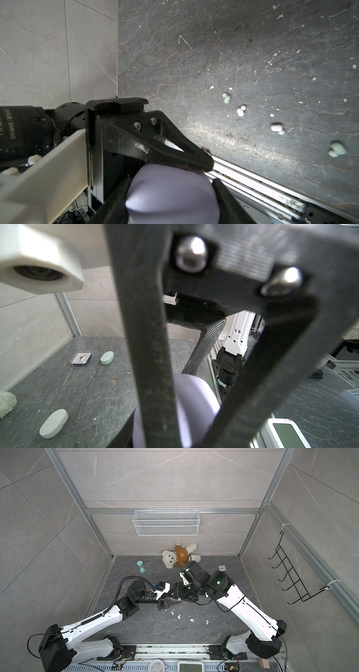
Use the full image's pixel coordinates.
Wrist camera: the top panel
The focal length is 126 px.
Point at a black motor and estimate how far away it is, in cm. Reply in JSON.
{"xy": [23, 128], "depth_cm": 12.7}
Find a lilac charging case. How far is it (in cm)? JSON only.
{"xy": [170, 200], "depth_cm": 7.6}
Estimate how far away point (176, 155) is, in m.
0.084
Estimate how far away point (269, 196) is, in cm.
32.6
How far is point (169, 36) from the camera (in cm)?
43.7
